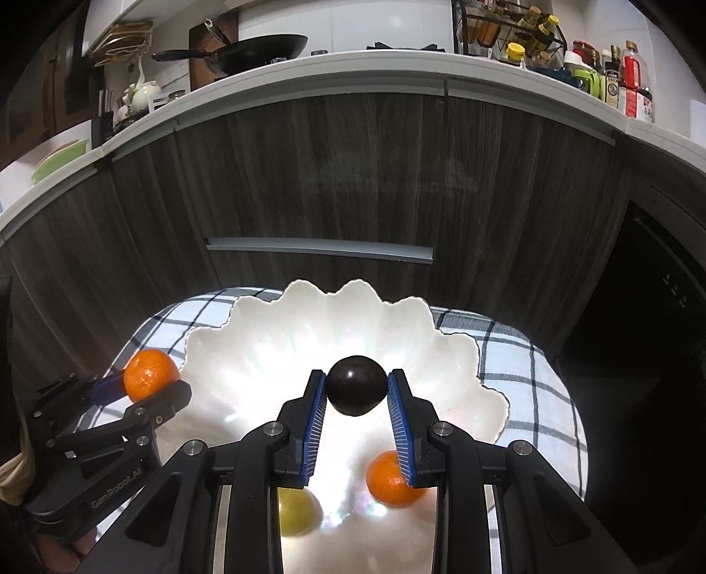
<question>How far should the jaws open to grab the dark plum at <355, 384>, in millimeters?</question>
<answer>About 28 millimeters, judging by the image.</answer>
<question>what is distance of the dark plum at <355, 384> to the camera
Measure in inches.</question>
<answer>Looks like 4.3 inches.</answer>
